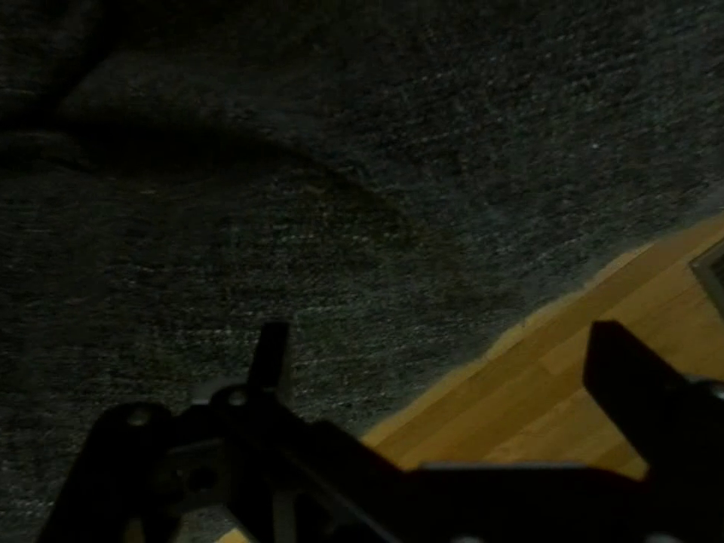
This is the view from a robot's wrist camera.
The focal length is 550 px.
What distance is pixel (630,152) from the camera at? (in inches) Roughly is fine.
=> approximately 11 inches
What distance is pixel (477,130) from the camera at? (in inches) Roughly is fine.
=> approximately 10 inches
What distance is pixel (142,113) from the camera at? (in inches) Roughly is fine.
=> approximately 13 inches
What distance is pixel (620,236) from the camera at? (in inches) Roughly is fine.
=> approximately 12 inches
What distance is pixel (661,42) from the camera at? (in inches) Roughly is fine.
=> approximately 10 inches
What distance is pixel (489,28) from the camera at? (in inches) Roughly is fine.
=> approximately 10 inches
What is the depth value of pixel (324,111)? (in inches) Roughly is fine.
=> approximately 10 inches
